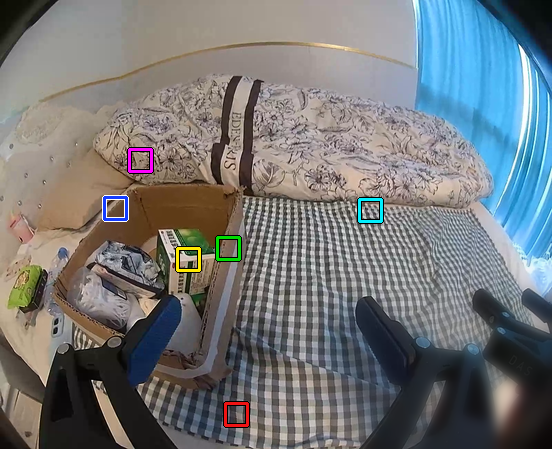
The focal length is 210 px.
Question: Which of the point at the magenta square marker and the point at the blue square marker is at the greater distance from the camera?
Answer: the point at the magenta square marker

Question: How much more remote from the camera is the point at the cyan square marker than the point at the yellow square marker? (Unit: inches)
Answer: approximately 9 inches

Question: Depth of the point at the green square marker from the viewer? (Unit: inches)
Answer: approximately 10 inches

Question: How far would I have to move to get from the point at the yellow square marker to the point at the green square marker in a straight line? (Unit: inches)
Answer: approximately 3 inches

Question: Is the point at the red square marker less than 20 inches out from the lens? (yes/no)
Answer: yes

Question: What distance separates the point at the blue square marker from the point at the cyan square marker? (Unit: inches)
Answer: approximately 23 inches

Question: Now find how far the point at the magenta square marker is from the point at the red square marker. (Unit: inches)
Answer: approximately 30 inches

